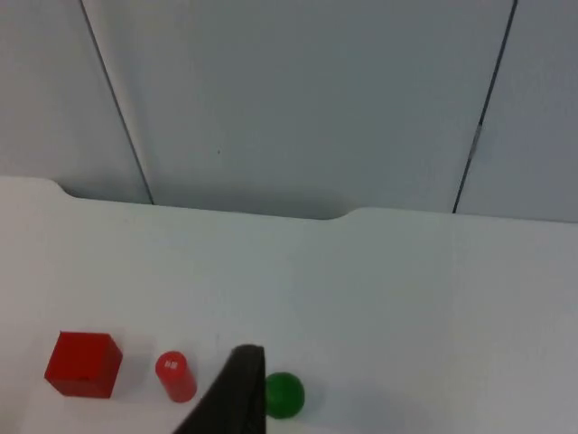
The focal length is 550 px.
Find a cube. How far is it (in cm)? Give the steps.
Position in the image: (84, 364)
Endpoints: (48, 362), (119, 366)
Apparent size = √((119 - 48)² + (366 - 362)²) = 71 px
Actual size ≈ 6.8 cm
Depth = focal length · actual size / apparent size = 550 · 6.8 / 71 = 52.7 cm
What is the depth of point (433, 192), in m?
0.667
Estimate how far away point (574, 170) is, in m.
0.612
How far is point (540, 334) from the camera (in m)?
0.585
